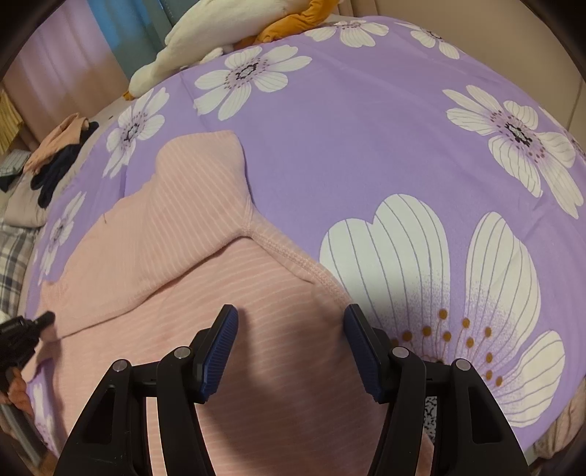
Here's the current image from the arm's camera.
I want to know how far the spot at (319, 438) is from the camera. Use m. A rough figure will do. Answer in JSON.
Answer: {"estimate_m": 0.08}
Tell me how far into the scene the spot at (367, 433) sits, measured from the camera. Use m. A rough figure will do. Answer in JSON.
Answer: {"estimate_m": 0.08}
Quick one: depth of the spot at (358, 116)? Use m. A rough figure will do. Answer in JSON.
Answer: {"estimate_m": 0.20}
